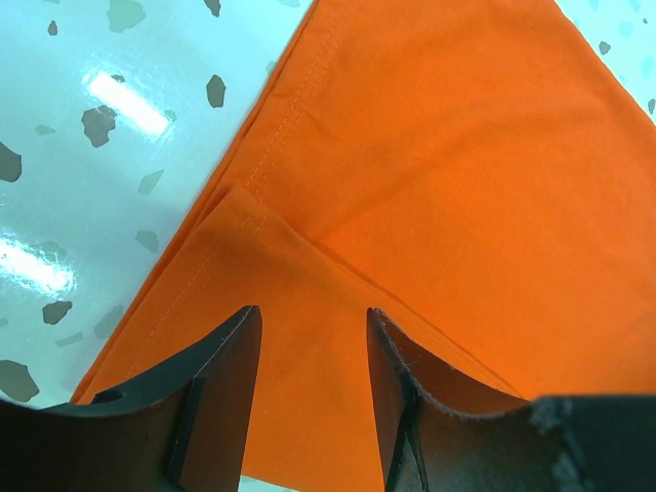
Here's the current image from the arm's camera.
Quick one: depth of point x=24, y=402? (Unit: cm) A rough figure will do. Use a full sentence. The camera is separated from point x=24, y=402 by 17 cm.
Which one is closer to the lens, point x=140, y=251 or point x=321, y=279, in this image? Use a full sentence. Of point x=140, y=251 and point x=321, y=279, the one in front from the camera's view is point x=140, y=251.
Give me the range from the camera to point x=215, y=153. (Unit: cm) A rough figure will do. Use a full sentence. The scene depth at point x=215, y=153 is 18 cm.
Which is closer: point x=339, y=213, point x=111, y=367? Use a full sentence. Out of point x=339, y=213 and point x=111, y=367, closest to the camera is point x=111, y=367.
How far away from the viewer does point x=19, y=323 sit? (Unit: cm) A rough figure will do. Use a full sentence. The distance between the lens and point x=19, y=323 is 16 cm.
